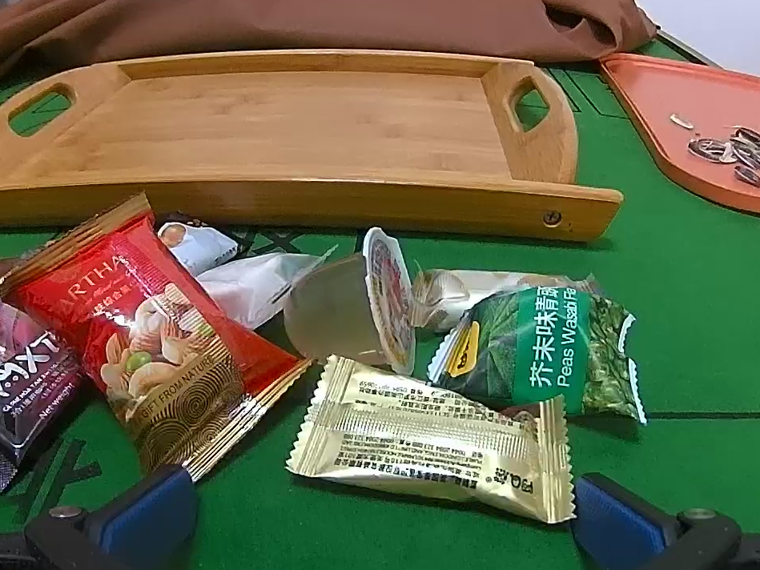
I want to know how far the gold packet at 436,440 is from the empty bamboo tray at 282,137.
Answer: 24.0 cm.
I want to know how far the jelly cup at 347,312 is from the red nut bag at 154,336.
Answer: 5.8 cm.
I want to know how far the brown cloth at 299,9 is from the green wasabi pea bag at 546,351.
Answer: 50.2 cm.
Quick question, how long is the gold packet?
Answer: 7.7 cm.
